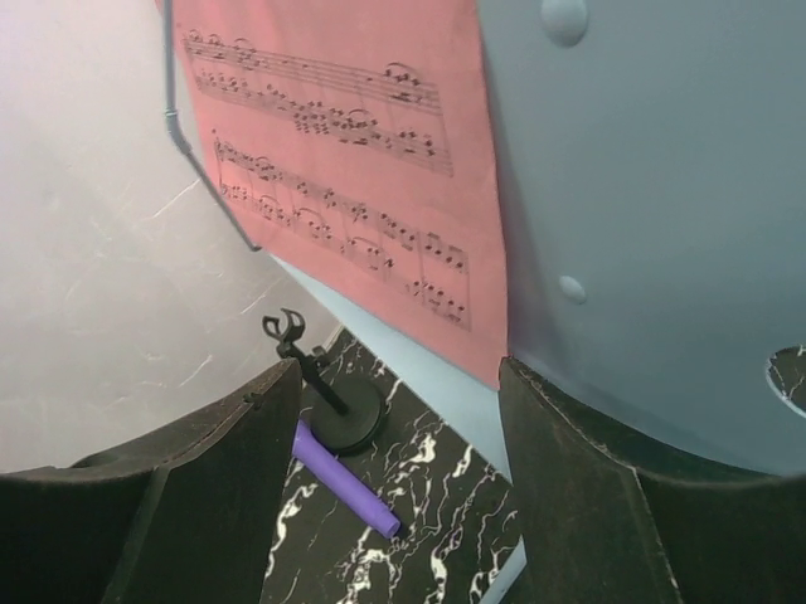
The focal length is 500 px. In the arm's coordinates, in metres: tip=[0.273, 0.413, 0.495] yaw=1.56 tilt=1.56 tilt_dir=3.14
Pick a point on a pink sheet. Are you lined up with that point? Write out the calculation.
Pink sheet: pixel (343, 118)
Spot straight below the gripper: (429, 414)
Offset right in the picture ~ 0.002 m
Offset up in the picture ~ 0.057 m
Picture right, in the arm's axes = (cos(yaw), sin(yaw)) = (cos(1.56), sin(1.56)) = (0.011, 1.000)
Picture up, in the arm's axes = (-sin(yaw), cos(yaw)) = (-1.000, 0.011)
Move = offset right * picture right + offset up * picture up = 0.002 * (0.011, 1.000) + 0.057 * (-1.000, 0.011) = (-0.057, 0.003) m
Target = tip + move = (0.273, 0.413) + (-0.057, 0.003) = (0.216, 0.416) m
Length of the move = sqrt((-0.057)**2 + 0.003**2) = 0.057 m
Lined up (within 0.02 m)? 0.057 >= 0.02, so no
